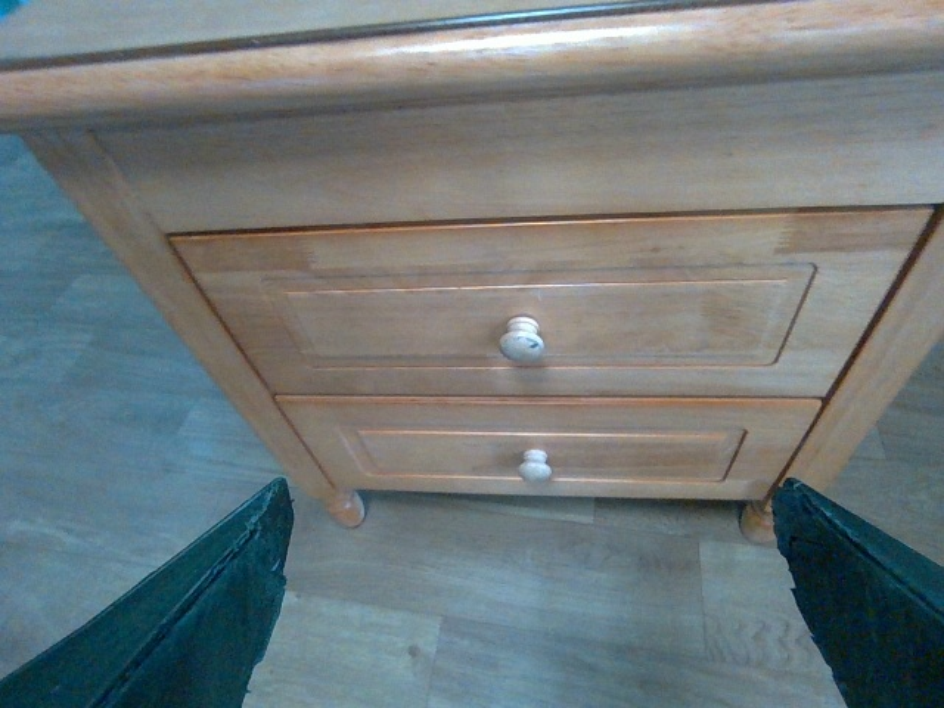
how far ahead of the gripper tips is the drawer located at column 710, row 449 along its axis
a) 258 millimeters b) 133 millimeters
a) 258 millimeters
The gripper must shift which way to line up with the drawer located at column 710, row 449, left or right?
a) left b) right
b) right
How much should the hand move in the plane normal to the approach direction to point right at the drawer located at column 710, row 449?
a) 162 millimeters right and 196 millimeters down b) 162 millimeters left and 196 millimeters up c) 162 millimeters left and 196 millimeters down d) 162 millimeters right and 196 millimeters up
a) 162 millimeters right and 196 millimeters down
